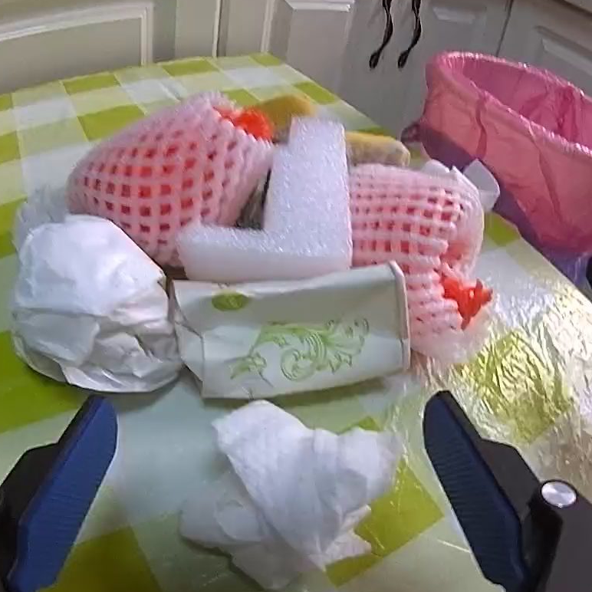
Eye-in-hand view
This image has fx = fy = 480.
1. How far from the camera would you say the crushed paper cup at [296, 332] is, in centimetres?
Looks like 19.1 centimetres.
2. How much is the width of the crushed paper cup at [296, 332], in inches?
About 1.8 inches, judging by the image.
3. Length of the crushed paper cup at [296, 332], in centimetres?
around 9.2 centimetres
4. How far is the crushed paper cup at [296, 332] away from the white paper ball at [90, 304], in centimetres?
Around 8.3 centimetres, point to point.
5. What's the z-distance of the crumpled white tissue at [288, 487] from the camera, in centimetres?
The crumpled white tissue at [288, 487] sits about 13.0 centimetres away.
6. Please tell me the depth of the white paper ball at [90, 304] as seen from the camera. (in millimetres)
149 millimetres from the camera.
